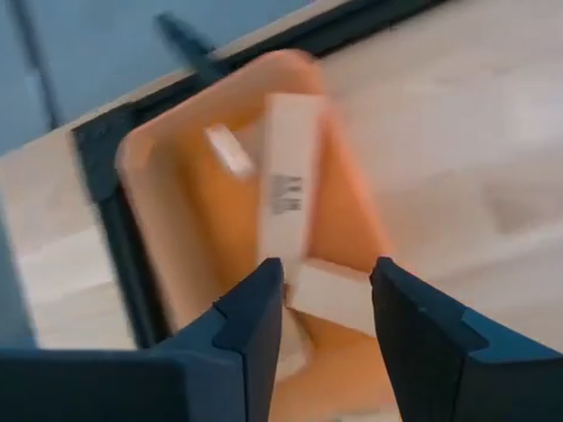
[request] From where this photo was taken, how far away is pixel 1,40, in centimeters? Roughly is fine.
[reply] Approximately 144 cm.
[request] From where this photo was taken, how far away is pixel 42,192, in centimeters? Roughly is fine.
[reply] Approximately 34 cm.
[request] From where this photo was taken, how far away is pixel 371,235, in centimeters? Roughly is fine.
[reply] Approximately 25 cm.
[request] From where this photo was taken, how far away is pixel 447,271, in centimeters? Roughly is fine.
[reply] Approximately 24 cm.
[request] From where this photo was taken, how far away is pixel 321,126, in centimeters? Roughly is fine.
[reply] Approximately 22 cm.
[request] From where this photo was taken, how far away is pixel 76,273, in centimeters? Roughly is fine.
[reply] Approximately 33 cm.
